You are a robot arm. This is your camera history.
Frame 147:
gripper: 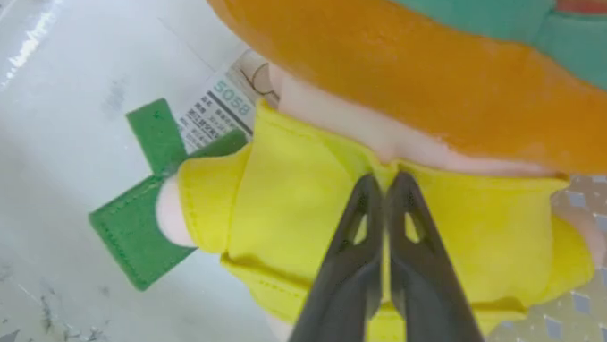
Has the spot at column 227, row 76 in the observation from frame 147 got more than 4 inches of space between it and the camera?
Yes.
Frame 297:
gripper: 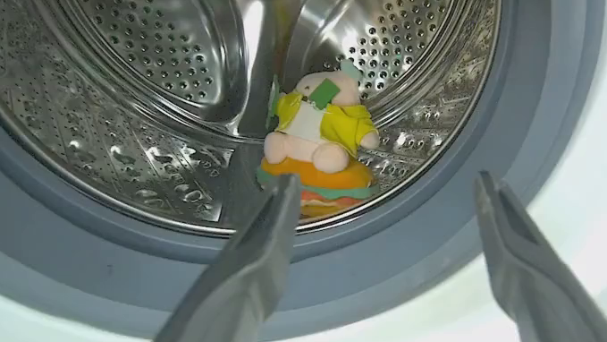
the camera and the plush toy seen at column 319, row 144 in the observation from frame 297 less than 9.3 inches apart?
No.
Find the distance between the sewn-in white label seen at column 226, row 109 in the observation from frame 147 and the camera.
7.1 inches.
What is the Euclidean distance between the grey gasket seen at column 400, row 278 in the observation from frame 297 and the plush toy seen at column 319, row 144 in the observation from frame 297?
8.9 inches.
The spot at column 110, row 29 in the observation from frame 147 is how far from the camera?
7.1 inches.
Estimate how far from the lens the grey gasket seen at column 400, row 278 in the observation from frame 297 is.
10.3 inches.
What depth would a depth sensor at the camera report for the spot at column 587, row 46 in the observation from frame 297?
6.9 inches.
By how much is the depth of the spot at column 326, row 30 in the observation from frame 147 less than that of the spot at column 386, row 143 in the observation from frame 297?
14.7 inches.
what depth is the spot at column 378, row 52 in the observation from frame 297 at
23.2 inches.
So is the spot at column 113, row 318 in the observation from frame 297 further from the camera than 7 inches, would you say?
Yes.
